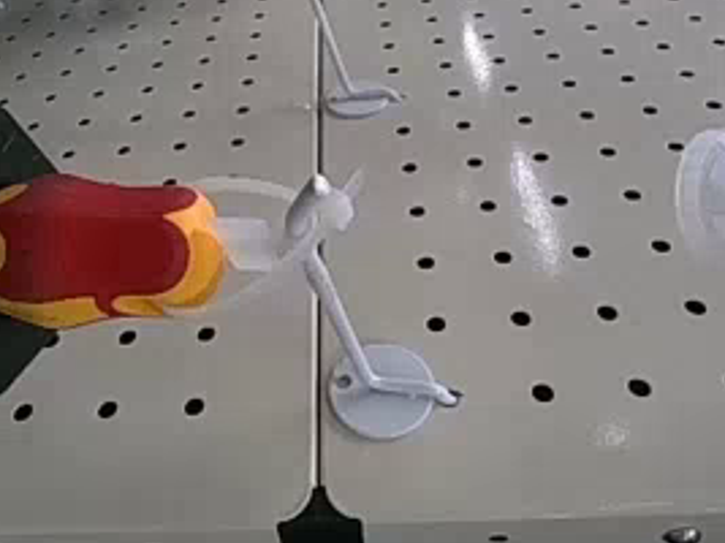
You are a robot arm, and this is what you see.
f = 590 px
Question: Straight-line distance, point [186, 109] to the spot at [245, 454]?
Answer: 7.9 inches

Question: From the camera's point of view, which is nearer: point [186, 109] or point [427, 359]?
Answer: point [427, 359]

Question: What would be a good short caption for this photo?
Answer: Hooks on a perforated display panel

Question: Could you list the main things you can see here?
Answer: Perforated panels, wire hooks with round plates, a red and yellow object, a clear round item at the right

Question: distance from camera to the spot at [245, 454]?
Answer: 7.0 inches

Question: What is the depth value of point [647, 351]?
Answer: 7.7 inches

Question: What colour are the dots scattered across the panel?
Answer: The dots are black.

